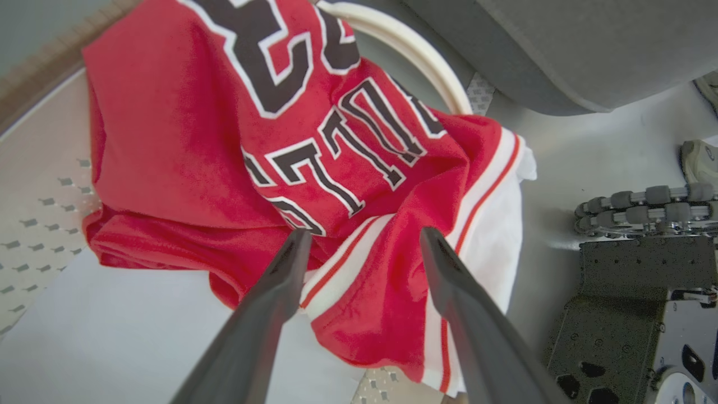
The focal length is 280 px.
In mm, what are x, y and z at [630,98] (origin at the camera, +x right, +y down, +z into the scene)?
(285, -121, 269)

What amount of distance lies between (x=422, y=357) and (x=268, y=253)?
0.112 metres

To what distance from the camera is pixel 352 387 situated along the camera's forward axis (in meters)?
0.205

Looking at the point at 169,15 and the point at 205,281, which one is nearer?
the point at 169,15

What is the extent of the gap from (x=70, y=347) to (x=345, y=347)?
0.174m

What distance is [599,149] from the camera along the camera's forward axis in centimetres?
46.7

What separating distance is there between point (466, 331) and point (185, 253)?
16.3 centimetres

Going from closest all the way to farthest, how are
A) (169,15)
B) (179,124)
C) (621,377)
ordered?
(169,15)
(179,124)
(621,377)

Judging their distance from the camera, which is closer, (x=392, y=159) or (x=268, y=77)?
(x=268, y=77)

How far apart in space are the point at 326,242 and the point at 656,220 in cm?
36.8

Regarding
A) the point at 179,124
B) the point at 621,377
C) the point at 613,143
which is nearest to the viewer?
the point at 179,124

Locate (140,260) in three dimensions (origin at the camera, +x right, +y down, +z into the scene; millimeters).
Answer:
(-133, 28, 161)

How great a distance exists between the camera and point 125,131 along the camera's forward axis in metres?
0.112

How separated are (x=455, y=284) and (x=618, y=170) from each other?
2.001 ft

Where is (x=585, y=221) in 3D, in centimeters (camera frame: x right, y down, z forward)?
(31.9, 1.0, 37.2)

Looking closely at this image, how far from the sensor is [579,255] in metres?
0.410

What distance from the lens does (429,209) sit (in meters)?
0.136

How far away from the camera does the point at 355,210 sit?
16.3cm

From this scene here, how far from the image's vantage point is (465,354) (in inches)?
2.74

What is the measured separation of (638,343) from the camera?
0.852 ft

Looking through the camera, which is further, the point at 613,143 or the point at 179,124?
the point at 613,143

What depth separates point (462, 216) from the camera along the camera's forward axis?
147 millimetres

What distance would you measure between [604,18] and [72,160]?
38.2 centimetres
